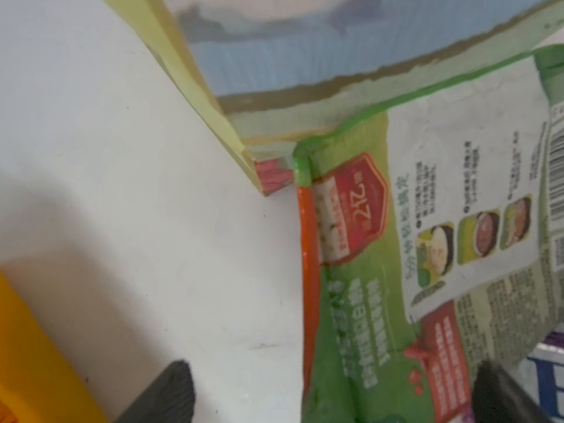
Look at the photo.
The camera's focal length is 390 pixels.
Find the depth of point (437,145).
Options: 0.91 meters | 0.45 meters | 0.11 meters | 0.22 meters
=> 0.11 meters
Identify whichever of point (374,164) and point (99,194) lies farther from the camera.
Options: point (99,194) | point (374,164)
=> point (99,194)
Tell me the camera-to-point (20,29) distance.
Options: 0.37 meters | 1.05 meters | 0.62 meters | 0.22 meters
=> 0.22 meters
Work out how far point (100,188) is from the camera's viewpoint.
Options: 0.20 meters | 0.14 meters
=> 0.20 meters
